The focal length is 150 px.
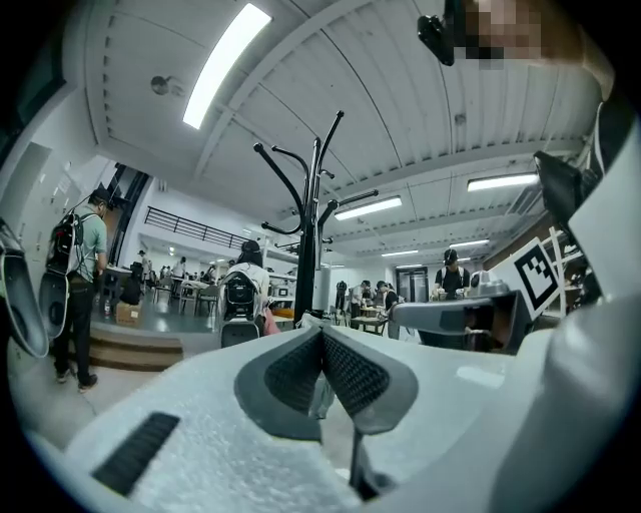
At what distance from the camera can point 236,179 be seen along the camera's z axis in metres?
2.200

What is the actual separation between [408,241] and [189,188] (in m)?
5.209

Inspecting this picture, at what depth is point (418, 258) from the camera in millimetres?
4051

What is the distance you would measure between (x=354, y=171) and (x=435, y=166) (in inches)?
44.12

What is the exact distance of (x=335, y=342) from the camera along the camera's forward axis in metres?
0.084

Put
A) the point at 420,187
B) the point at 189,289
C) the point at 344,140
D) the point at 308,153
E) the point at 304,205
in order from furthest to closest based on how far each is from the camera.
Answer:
the point at 189,289 > the point at 420,187 > the point at 308,153 > the point at 344,140 > the point at 304,205

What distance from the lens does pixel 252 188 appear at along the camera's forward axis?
2.469m

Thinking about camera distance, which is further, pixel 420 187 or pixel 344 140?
pixel 420 187

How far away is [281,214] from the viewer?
3.276 m

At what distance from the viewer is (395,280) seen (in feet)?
14.097

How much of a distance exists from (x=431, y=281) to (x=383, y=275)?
1566 mm

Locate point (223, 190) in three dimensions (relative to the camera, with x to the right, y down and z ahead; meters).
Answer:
(-1.835, -1.198, 2.459)

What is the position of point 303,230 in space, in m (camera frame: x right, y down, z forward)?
(-0.043, -0.059, 0.384)

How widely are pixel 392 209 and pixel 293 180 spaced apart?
6.506 ft

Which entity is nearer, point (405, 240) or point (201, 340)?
point (201, 340)

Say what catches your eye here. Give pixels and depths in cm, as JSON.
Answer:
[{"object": "coat rack", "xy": [308, 250], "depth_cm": 37.2}]

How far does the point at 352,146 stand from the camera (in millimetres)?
1597

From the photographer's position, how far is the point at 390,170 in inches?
74.92
